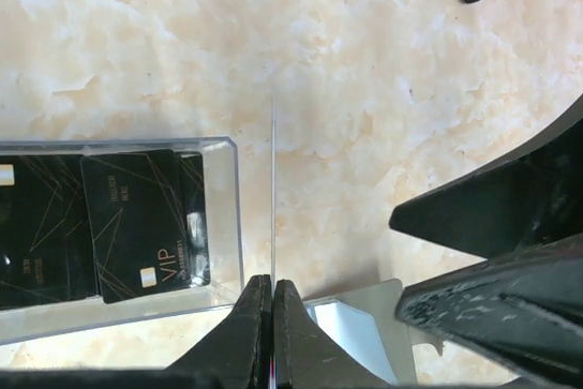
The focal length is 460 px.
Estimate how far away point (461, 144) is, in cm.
43.0
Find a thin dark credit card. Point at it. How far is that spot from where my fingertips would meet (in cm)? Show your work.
Where the fingertips would meet: at (271, 292), depth ≈ 14.9 cm
Thin dark credit card: at (18, 209), depth ≈ 25.5 cm
Ahead = object depth - fingertip depth = 25.5 - 14.9 = 10.6 cm
Right of the fingertips ≈ -14.0 cm
Down from the fingertips ≈ -3.2 cm
Straight-line distance = √(ahead² + right² + down²) = √(10.6² + (-14.0)² + (-3.2)²) = 17.8 cm
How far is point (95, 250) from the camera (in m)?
0.26
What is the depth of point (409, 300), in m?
0.16
